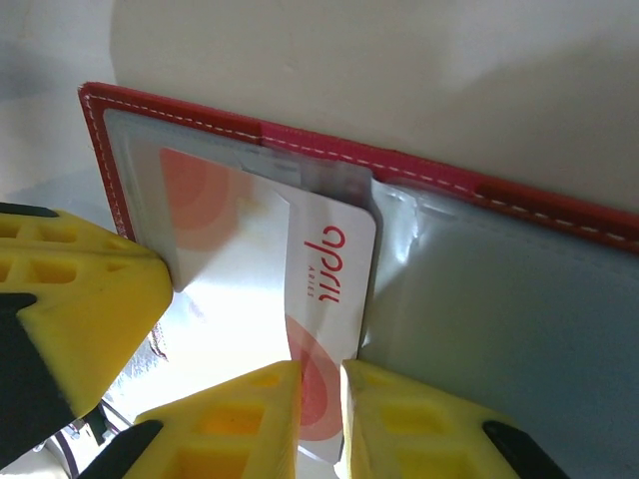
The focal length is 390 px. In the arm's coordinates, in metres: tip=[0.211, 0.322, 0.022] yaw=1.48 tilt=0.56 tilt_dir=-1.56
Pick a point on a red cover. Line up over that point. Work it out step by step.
Red cover: pixel (609, 227)
Spot straight below the gripper: (331, 369)
Offset right in the image ≈ 0.043 m
Offset up in the image ≈ 0.051 m
Image right, in the arm's axes = (cos(yaw), sin(yaw)) = (cos(1.48), sin(1.48)) = (0.091, 0.996)
Image up, in the arm's axes = (-sin(yaw), cos(yaw)) = (-0.996, 0.091)
Move = offset right × image right + offset up × image up = 0.043 × (0.091, 0.996) + 0.051 × (-0.996, 0.091) = (-0.047, 0.047) m
Target = tip + move = (0.211, 0.322) + (-0.047, 0.047) = (0.164, 0.369) m
Distance to move = √((-0.047)² + 0.047²) = 0.066 m
Lined up already (within 0.02 m)? 0.066 ≥ 0.02, so no
